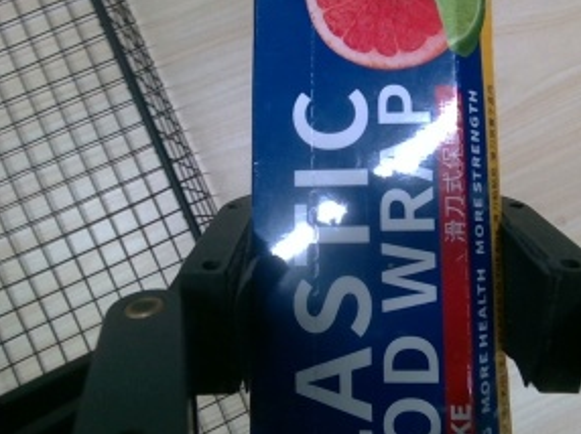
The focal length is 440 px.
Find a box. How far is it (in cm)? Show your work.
Location: (378, 362)
Edge pixels: (252, 198), (498, 198)
Size in pixels = 498 - 252 = 246 px
True size: about 4.2 cm
Depth = focal length * true size / size in pixels = 440 * 4.2 / 246 = 7.5 cm
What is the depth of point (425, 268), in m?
0.071
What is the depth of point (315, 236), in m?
0.072
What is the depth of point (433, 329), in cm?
7.0
